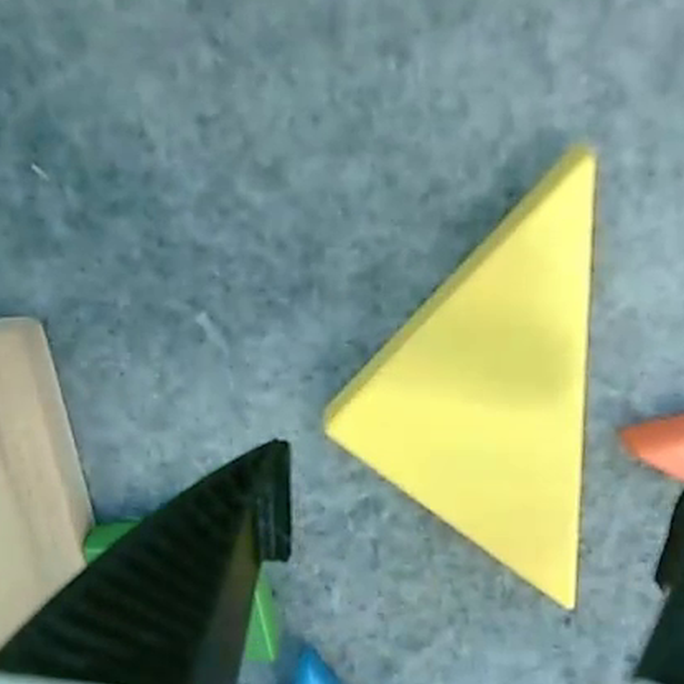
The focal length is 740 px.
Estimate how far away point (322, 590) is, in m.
0.17
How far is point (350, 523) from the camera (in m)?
0.16
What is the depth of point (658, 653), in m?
0.08
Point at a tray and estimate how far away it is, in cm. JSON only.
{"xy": [46, 407], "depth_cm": 14.6}
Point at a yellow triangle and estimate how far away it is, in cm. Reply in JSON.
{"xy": [498, 393], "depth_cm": 14.0}
